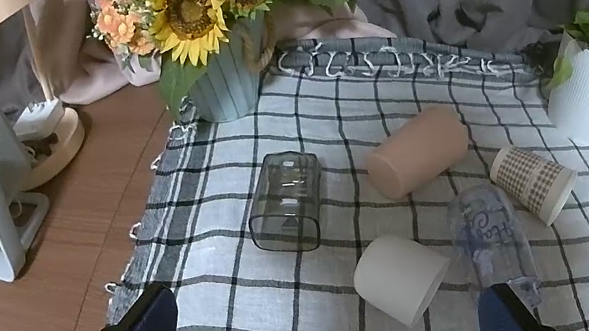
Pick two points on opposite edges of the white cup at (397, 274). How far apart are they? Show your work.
Actual size ≈ 6.4 cm
Opposite edges: (379, 308), (416, 242)
Size in the image = √((416 - 379)² + (308 - 242)²) = 76 px
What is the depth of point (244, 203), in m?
0.413
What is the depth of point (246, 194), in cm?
42.3
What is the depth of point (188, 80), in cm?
36.1
